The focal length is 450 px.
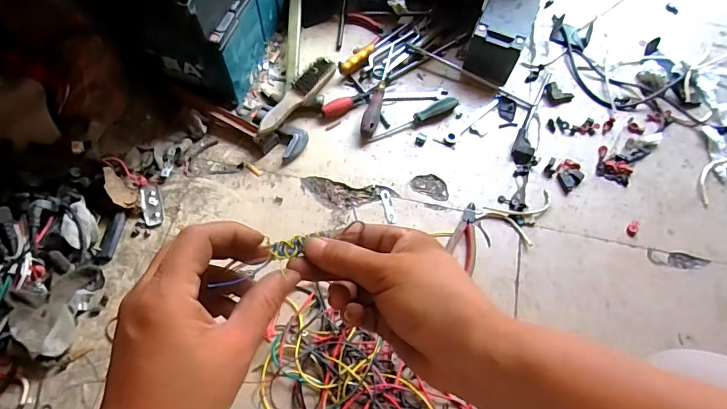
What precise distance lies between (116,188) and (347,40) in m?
0.549

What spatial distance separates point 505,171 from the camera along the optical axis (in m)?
0.841

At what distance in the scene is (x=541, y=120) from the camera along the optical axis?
888mm

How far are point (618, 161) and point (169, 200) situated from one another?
0.831 meters

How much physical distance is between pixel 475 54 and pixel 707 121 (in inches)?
18.97

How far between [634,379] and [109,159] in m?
0.820

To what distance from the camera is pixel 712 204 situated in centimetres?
81.8

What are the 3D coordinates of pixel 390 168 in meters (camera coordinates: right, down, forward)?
(0.050, -0.067, 0.833)

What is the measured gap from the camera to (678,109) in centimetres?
90.2

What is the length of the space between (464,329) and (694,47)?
1087 mm

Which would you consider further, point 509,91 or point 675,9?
point 675,9

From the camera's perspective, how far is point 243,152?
84.0 cm

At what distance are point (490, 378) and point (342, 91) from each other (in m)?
0.754

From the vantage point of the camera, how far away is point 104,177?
29.28 inches

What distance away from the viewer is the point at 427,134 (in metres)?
0.867

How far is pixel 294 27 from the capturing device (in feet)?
3.024

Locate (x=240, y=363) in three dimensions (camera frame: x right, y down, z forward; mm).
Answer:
(-66, 85, 240)

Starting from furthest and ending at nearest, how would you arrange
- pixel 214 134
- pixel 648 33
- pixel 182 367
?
1. pixel 648 33
2. pixel 214 134
3. pixel 182 367

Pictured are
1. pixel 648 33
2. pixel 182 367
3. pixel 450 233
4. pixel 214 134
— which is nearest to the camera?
pixel 182 367

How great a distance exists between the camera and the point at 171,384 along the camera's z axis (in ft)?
0.707

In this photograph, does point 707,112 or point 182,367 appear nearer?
point 182,367

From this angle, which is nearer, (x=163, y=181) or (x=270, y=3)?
(x=163, y=181)

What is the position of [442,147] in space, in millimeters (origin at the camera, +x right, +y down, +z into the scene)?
(151, -109, 856)
